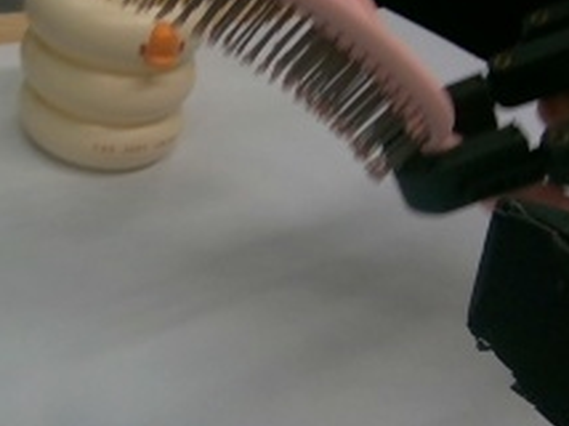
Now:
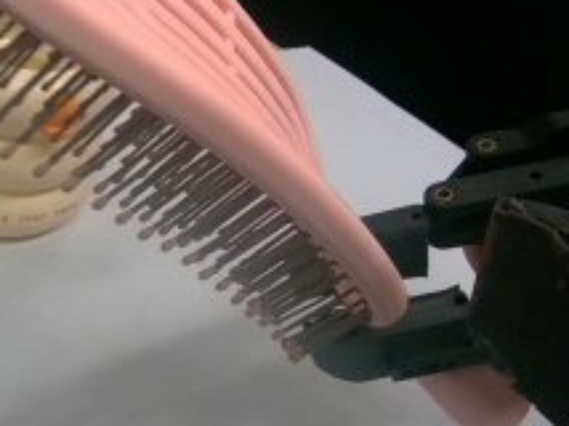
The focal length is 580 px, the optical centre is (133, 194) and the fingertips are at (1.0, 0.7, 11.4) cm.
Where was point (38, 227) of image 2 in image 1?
[143, 158]
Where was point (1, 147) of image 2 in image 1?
[111, 80]
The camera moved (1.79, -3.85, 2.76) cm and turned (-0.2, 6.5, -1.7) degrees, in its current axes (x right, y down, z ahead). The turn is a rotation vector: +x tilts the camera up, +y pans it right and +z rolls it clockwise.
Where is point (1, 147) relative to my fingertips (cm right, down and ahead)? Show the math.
In image 1: (111, 80)
Lens distortion: small
Without the rotation = (111, 80) rotated by (0.2, -6.5, 1.7) degrees = (48, 75)
Parallax in y = 75 - 147 = -72 px
Pixels from centre = 75 - 194 = -119 px
Depth = (focal length · move down - pixels from centre · move ahead) / parallax = (580 · (-3.85) - (-119) · 2.76) / (-72) = (-2233 - (-328.44)) / (-72) = -1904.56 / (-72) = 26.5 cm
Right of the camera = (x - centre x) · depth / focal length = (1 - 133) · 26.5 / 580 = -6.0 cm
Down from the camera = (y - centre y) · depth / focal length = (147 - 194) · 26.5 / 580 = -2.1 cm
Offset = (right, down, depth) - fingertips = (-6.0, -2.1, 26.5) - (1.0, 0.7, 11.4) = (-7.0, -2.8, 15.1) cm
Between the fingers? no
